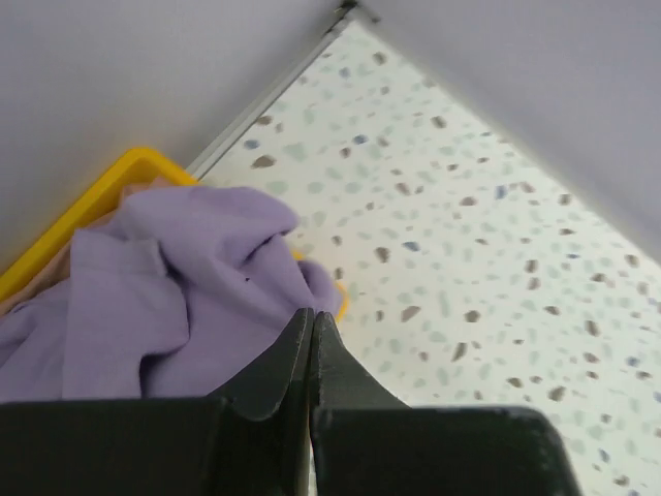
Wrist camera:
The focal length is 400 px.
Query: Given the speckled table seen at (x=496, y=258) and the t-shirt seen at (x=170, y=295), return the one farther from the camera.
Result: the speckled table
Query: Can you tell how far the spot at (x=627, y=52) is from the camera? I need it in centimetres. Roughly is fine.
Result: around 42 centimetres
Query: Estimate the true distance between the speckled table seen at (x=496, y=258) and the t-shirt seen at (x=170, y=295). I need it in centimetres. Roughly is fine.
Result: around 38 centimetres
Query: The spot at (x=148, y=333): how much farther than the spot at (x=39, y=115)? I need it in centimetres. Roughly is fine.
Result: around 5 centimetres
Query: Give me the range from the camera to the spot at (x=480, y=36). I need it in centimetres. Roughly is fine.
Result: around 49 centimetres
